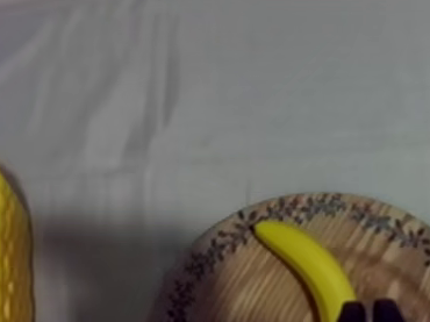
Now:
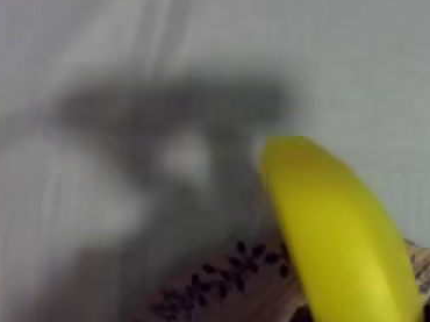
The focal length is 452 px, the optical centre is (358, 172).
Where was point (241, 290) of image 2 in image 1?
[245, 244]
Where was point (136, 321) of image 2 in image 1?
[176, 281]
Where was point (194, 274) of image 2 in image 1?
[213, 239]
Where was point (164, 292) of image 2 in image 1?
[193, 256]
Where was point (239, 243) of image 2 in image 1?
[239, 213]
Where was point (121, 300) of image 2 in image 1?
[162, 269]
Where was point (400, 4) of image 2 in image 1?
[321, 44]
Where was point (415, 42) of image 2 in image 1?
[335, 67]
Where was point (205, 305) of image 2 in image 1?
[222, 259]
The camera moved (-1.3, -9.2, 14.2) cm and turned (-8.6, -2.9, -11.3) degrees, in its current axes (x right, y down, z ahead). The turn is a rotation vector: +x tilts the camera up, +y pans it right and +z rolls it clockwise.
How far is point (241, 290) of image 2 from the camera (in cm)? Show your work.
Match in image 1: (245, 244)
Lens distortion: too large to triangulate
Estimated depth ≈ 28.4 cm
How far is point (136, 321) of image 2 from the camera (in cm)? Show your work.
Match in image 1: (176, 281)
Lens distortion: too large to triangulate
Estimated depth ≈ 26.7 cm
